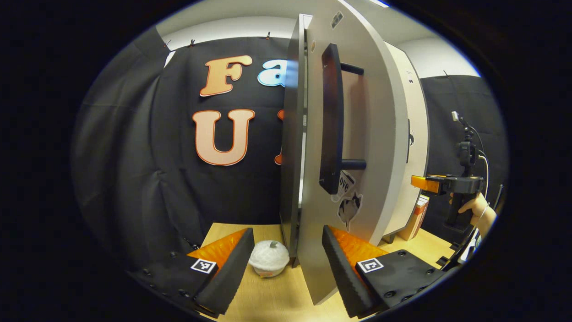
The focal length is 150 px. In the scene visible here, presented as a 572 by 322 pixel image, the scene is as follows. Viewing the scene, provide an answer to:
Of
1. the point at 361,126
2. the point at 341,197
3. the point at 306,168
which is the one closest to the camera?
the point at 361,126

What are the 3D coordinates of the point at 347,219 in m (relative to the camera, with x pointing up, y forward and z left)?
(-0.072, 0.138, -0.067)

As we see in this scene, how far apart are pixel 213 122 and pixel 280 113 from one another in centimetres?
34.4

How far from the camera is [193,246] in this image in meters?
0.723

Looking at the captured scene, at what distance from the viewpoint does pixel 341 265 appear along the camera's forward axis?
0.068 meters

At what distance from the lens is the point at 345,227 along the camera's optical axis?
0.139 meters

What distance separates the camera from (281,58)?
688 mm

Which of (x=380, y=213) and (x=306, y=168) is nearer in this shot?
(x=380, y=213)

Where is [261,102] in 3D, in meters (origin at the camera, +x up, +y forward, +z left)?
(0.334, 0.675, 0.125)

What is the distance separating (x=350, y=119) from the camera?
0.139 metres

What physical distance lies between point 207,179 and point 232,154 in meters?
0.221

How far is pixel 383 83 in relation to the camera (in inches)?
3.19

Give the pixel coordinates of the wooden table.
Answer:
(269, 298)

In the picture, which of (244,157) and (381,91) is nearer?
(381,91)

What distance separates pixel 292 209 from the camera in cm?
35.0

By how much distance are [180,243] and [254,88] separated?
115.7 centimetres

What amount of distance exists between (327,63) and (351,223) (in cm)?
18.0

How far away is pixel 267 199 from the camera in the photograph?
78.2 centimetres
